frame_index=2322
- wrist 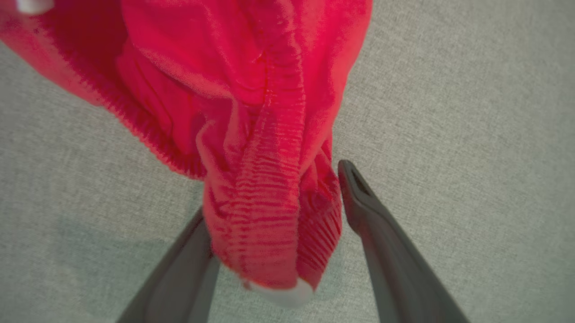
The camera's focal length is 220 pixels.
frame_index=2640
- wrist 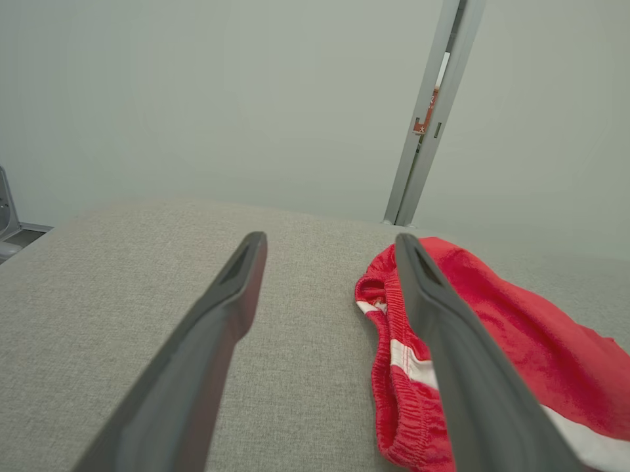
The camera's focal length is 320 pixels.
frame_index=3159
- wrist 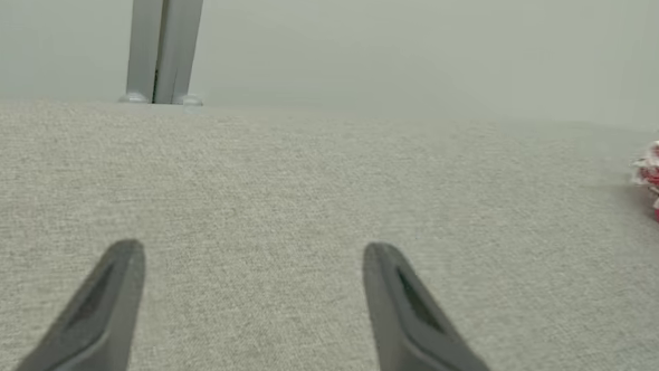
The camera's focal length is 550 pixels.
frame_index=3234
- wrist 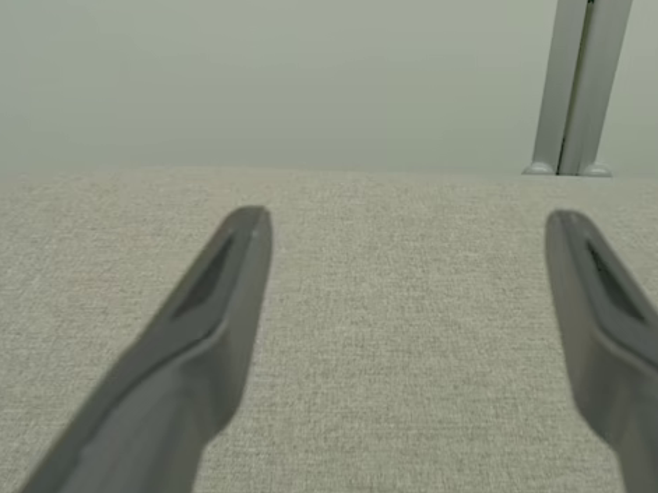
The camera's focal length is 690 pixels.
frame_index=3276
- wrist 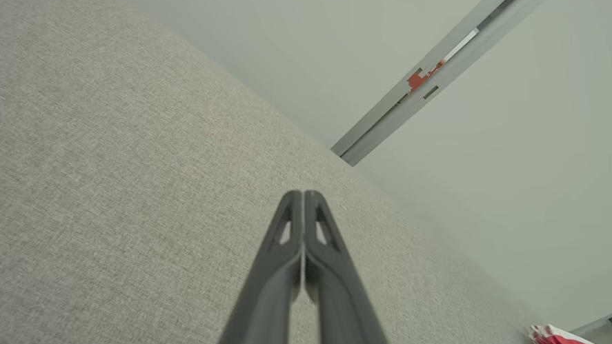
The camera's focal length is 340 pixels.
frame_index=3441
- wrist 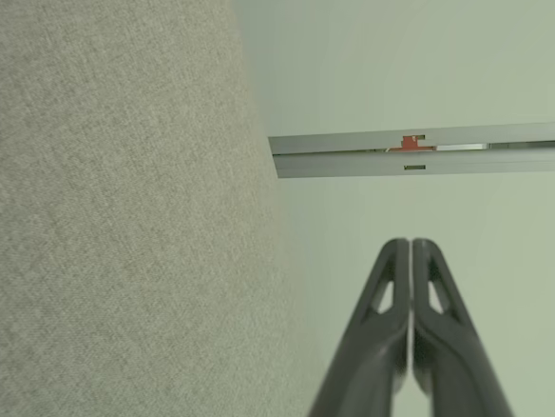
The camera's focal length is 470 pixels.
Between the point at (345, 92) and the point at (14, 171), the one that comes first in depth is the point at (14, 171).
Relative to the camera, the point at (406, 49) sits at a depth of 647 mm.
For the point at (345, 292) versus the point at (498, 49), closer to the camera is the point at (498, 49).
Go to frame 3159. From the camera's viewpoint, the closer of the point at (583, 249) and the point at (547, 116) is the point at (583, 249).
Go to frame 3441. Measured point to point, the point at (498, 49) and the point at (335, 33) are 231 mm apart.
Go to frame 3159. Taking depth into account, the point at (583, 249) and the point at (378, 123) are 164 mm apart.
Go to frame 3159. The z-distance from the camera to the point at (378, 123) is 417 mm.
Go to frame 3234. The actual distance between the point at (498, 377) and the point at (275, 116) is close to 528 mm.
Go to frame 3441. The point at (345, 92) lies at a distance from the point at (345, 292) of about 387 mm.
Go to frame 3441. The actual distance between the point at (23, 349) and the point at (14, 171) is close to 63 mm.
